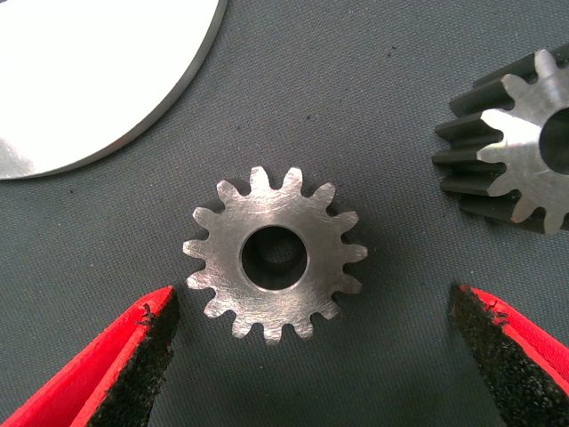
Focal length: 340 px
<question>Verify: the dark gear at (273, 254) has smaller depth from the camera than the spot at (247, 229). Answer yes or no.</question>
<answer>no</answer>
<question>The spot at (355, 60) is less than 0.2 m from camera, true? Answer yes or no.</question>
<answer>yes</answer>
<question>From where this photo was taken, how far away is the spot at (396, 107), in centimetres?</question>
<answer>9.5 cm</answer>
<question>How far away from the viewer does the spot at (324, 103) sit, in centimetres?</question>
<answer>9.4 cm</answer>
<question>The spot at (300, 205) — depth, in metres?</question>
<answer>0.076 m</answer>
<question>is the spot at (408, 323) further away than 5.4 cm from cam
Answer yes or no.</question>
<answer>yes</answer>
